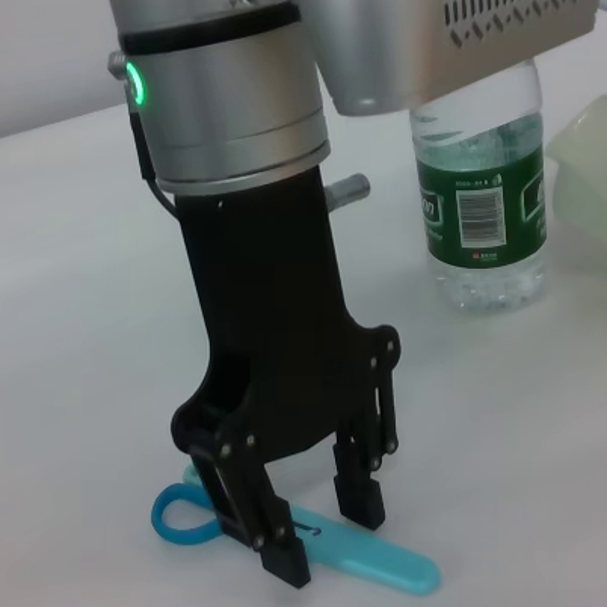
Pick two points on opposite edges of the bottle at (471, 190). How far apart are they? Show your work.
True span ≈ 5.6 cm
Edge pixels: (421, 198), (542, 181)
Span in pixels = √((542 − 421)² + (198 − 181)²) = 122 px
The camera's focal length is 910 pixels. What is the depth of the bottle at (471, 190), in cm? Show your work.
Depth = focal length × true span ÷ span in pixels = 910 × 5.6 ÷ 122 = 41.8 cm
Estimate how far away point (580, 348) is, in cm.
42.7
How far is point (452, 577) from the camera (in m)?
0.334
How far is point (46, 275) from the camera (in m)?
0.586
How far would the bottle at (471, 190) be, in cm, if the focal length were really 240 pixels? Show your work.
Depth = focal length × true span ÷ span in pixels = 240 × 5.6 ÷ 122 = 11.0 cm
